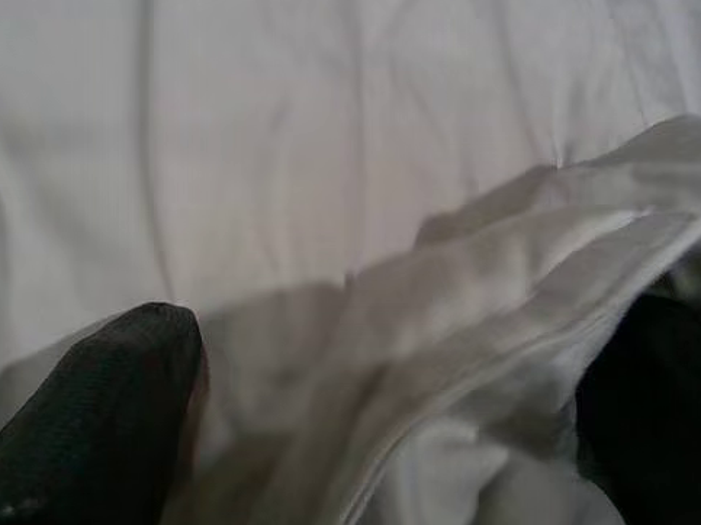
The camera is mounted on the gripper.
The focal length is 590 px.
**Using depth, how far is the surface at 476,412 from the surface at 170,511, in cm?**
~5.2cm.

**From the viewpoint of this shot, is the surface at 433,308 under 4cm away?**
Nope.

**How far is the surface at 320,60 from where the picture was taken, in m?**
~0.130m.

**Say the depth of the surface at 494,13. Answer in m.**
~0.154m.

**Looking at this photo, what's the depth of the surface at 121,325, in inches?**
~3.3in.

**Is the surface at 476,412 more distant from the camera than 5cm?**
Yep.

